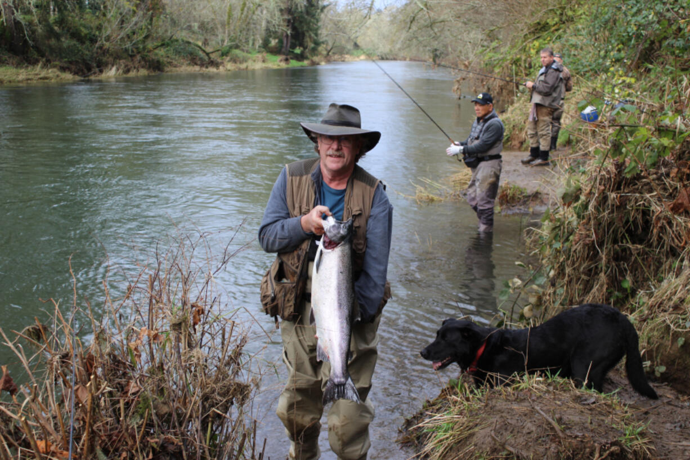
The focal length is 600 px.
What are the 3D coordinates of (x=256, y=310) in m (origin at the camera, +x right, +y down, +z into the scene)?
(-0.88, 0.80, 6.00)

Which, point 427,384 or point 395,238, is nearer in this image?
point 427,384

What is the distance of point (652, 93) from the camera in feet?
20.4

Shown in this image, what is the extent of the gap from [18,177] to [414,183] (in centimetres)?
721

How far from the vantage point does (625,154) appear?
14.3 feet

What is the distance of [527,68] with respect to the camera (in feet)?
54.1

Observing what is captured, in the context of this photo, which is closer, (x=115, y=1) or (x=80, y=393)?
(x=80, y=393)

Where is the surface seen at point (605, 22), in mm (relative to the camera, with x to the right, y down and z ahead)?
(4436, -3522, 10234)

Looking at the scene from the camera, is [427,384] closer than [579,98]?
Yes

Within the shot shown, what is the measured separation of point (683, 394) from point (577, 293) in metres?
1.19

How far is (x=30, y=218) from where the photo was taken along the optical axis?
8.73 m

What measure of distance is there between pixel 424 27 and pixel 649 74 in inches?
649

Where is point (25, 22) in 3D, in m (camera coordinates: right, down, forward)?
(-15.04, -9.74, 28.30)

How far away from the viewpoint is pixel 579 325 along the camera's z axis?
12.6 feet

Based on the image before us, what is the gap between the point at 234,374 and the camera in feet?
10.1

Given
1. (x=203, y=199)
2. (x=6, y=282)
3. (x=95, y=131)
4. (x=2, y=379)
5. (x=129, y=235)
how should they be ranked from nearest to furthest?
(x=2, y=379) < (x=6, y=282) < (x=129, y=235) < (x=203, y=199) < (x=95, y=131)

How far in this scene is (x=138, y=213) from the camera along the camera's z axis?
30.1ft

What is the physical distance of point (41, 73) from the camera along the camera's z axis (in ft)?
90.0

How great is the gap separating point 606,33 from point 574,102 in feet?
5.74

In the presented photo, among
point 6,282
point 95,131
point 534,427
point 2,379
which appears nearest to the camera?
point 2,379

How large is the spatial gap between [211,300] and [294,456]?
1.06 metres

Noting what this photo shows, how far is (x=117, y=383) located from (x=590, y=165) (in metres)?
3.99

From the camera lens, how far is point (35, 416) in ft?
7.83
